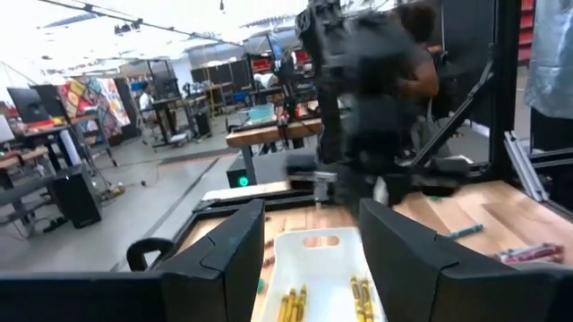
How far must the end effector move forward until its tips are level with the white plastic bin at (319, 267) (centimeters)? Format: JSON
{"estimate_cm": 27.8}
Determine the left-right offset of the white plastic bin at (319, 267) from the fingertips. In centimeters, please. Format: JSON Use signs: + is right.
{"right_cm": 3.8}
